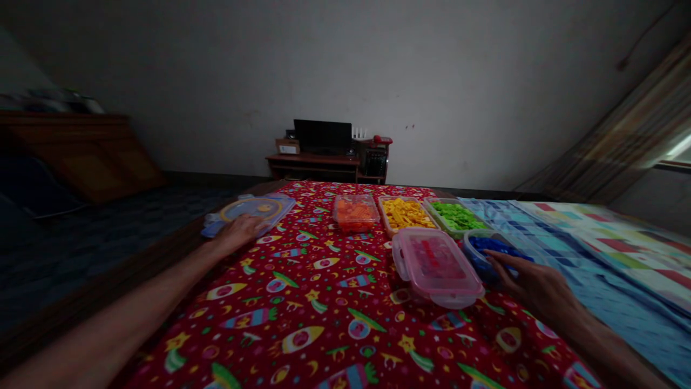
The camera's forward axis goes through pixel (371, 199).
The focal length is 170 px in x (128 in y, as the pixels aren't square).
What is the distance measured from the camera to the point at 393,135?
5.524 ft

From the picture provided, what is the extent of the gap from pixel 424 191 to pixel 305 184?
56.8 cm

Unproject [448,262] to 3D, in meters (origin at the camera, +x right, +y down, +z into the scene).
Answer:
(0.145, 0.158, 0.321)

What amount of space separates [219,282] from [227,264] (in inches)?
1.81

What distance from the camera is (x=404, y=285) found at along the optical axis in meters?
0.335

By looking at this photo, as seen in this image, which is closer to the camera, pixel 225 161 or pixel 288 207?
pixel 288 207

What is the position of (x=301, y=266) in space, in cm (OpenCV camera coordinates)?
(-14.8, 18.7, 35.8)

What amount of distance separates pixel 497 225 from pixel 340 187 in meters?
1.007

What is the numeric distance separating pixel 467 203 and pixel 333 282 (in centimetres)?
124.2

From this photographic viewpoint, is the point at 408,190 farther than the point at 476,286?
Yes

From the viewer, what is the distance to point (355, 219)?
0.462 metres

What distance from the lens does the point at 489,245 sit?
39.3 centimetres

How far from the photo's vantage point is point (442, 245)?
36.4cm

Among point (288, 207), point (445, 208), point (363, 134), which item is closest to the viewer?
point (288, 207)

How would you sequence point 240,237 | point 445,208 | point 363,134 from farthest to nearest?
point 363,134
point 445,208
point 240,237

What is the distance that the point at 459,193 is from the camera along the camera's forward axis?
2197 millimetres

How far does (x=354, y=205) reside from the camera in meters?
0.522

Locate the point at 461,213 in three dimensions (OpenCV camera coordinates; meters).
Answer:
(0.298, 0.062, 0.564)

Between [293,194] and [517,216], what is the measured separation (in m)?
1.465

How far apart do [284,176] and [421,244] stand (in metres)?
1.665

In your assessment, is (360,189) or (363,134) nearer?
(360,189)

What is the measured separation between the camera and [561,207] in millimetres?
1401

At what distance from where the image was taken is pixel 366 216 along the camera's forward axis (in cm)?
48.5
